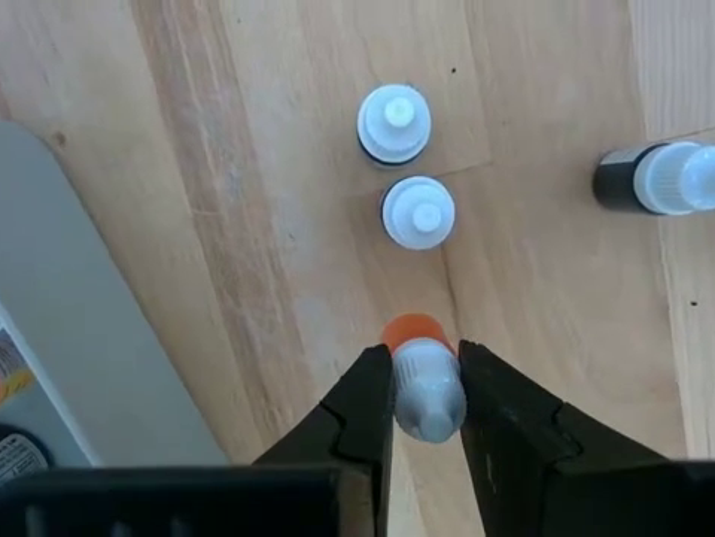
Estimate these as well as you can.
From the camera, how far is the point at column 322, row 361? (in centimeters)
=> 15.7 cm
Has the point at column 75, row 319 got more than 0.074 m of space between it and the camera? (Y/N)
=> Y
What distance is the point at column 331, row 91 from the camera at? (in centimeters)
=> 14.2 cm
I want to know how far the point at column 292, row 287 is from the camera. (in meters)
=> 0.153 m
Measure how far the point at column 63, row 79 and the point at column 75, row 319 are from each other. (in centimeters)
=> 7.5 cm
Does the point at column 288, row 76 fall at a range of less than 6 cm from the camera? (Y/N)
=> N
